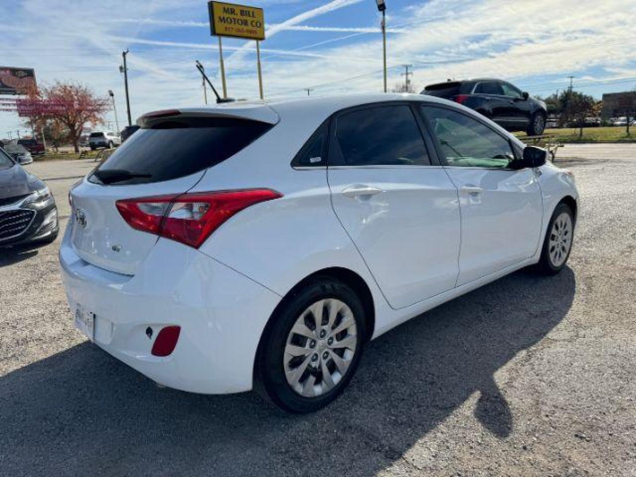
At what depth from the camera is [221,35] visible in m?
25.5

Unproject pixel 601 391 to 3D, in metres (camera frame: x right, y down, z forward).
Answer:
(1.59, 0.86, 2.76)

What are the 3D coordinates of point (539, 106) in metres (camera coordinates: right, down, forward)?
(6.27, -3.75, 13.93)

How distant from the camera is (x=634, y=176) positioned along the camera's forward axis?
1141 centimetres

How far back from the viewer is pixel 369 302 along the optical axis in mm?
2834

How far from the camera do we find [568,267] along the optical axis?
4926mm

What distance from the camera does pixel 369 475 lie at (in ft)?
7.22

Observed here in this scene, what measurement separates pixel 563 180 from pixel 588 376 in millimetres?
2120

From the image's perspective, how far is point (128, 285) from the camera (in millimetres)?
2260

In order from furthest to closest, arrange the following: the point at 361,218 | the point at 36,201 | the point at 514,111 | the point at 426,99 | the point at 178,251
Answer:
1. the point at 514,111
2. the point at 36,201
3. the point at 426,99
4. the point at 361,218
5. the point at 178,251

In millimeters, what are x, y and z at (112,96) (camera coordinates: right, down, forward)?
(-22847, -15730, 54594)

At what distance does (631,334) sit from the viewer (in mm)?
3438

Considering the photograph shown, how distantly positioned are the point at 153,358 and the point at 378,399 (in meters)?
1.27

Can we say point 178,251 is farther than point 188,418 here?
No

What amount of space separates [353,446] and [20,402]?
1977mm

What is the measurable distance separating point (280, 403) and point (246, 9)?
2746cm

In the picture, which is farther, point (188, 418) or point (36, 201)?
point (36, 201)

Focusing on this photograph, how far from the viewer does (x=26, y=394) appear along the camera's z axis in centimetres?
295

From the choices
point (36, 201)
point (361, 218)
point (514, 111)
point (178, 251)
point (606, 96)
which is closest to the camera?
point (178, 251)

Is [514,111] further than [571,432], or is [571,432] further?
[514,111]

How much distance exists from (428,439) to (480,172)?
76.0 inches

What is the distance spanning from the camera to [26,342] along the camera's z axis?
3637 millimetres

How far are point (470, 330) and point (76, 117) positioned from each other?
5287 cm
